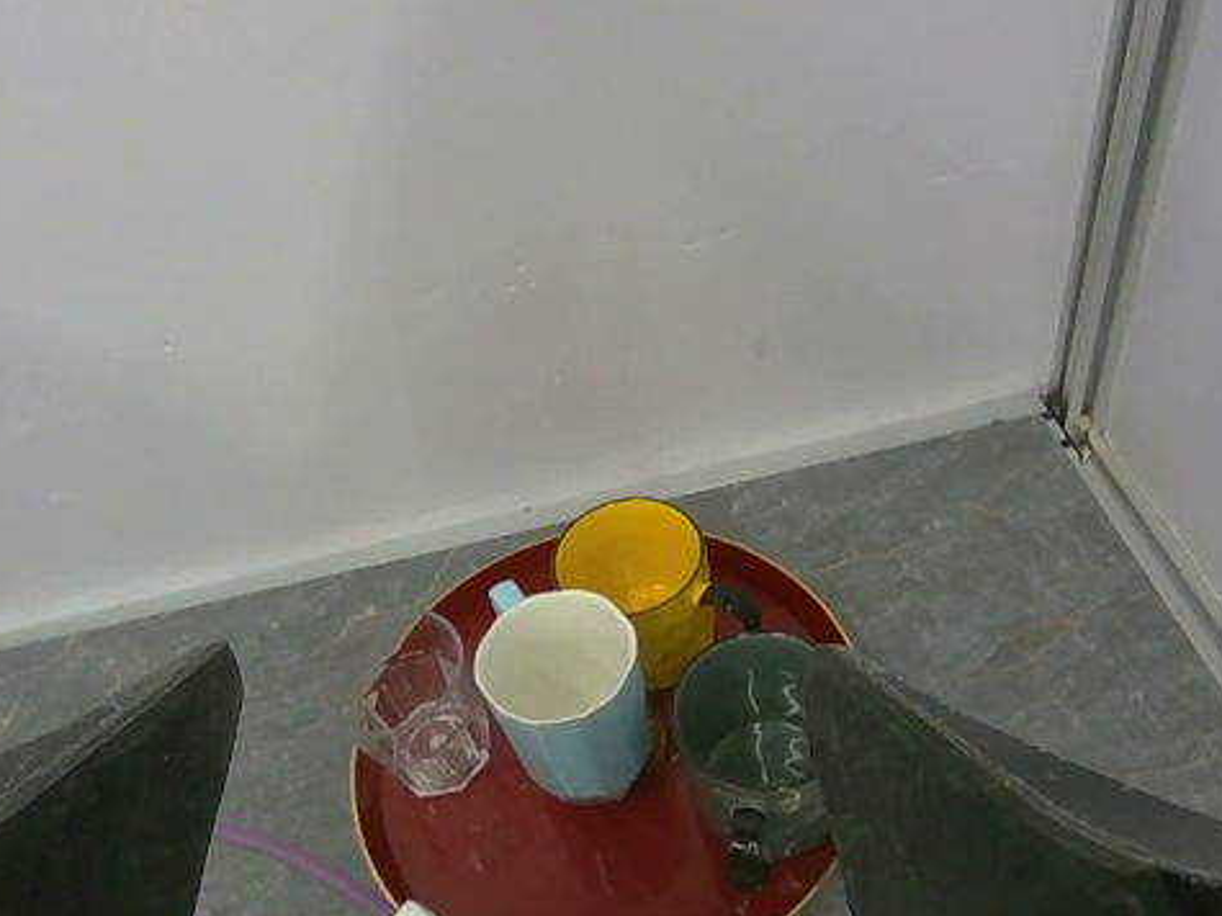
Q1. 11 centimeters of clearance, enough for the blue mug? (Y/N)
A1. Y

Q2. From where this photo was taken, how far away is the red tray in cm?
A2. 53.2 centimeters

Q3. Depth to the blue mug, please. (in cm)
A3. 50.7 centimeters

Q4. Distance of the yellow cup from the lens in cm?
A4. 60.2 centimeters

